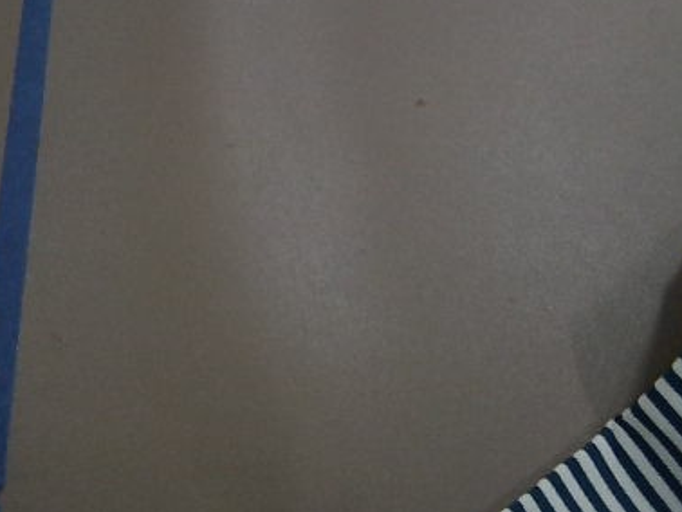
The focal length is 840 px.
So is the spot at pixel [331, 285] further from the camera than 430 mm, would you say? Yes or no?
no
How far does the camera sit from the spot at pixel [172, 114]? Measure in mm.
254 mm
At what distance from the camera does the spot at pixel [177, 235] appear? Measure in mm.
233 mm
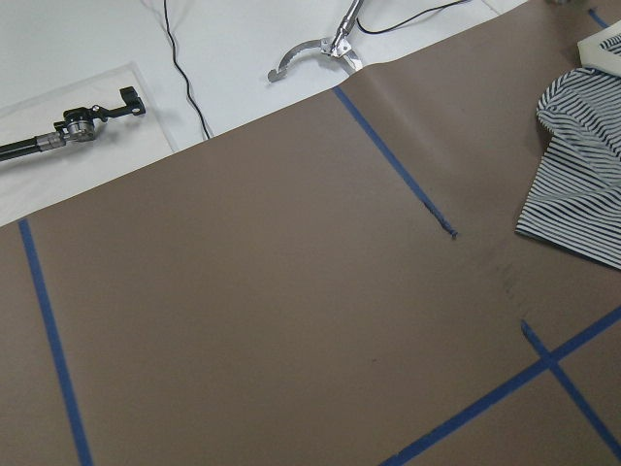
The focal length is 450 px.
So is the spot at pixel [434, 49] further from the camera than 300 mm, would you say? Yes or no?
yes
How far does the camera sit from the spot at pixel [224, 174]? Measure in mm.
529 mm
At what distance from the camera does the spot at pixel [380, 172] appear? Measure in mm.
527 mm
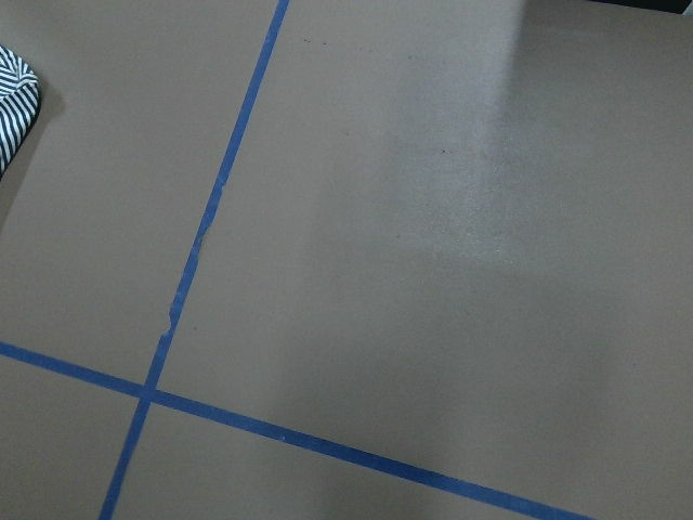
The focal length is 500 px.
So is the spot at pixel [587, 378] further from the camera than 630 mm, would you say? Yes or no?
no
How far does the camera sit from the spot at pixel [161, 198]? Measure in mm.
426 mm
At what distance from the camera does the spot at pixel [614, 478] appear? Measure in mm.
337 mm
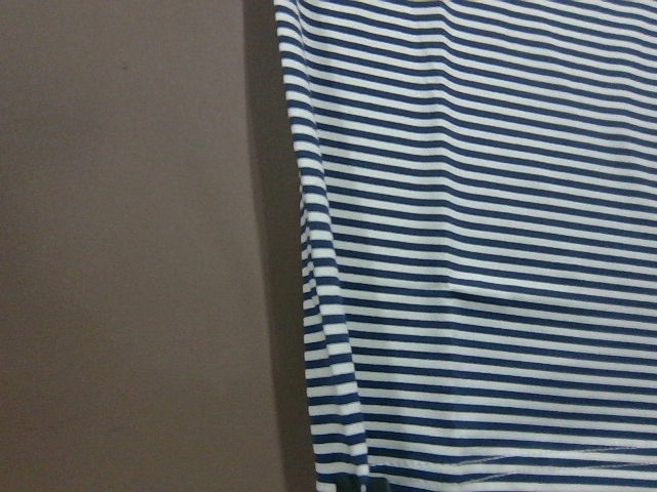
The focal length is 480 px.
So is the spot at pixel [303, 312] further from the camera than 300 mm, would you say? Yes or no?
no
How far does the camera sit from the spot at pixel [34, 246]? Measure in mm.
175 mm
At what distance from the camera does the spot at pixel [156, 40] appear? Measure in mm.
191 mm
